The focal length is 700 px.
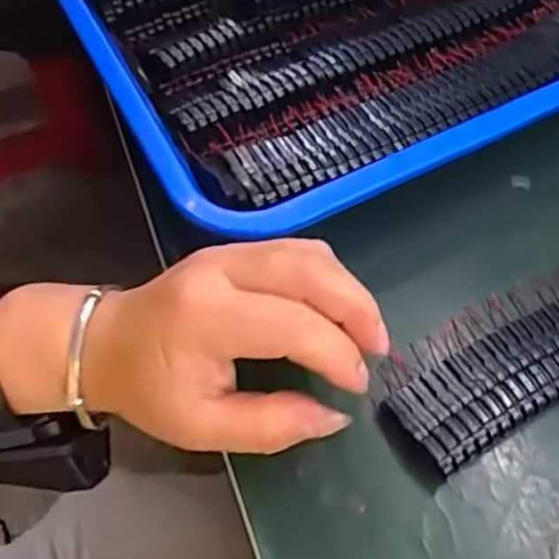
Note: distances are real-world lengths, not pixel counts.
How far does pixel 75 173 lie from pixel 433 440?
1382 millimetres

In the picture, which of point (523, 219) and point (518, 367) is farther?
point (523, 219)

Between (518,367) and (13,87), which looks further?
(13,87)

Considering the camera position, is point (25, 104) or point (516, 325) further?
point (25, 104)

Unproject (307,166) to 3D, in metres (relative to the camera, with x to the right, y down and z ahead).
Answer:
(0.014, -0.056, 0.339)

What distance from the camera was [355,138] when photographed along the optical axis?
349 millimetres

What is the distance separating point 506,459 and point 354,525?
6.9 cm

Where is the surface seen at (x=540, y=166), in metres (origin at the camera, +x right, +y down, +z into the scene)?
(0.144, -0.062, 0.377)

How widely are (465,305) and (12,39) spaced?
0.873 metres

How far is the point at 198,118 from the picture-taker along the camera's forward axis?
35.2 cm

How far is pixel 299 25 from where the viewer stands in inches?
15.78

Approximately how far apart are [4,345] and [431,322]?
19.1cm

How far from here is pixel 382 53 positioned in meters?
0.377

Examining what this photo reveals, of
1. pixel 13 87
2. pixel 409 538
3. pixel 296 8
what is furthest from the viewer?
pixel 13 87

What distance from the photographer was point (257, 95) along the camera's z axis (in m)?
0.363

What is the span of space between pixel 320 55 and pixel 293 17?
0.124 feet

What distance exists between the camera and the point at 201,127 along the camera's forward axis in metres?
0.353

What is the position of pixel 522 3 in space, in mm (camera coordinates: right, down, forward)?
(146, -166, 403)

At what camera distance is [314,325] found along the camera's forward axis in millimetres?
247

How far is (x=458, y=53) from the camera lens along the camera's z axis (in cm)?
39.3

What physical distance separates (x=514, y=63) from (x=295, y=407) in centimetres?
23.3

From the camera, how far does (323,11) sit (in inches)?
15.82

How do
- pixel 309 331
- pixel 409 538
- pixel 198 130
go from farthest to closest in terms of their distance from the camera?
pixel 198 130 > pixel 409 538 > pixel 309 331
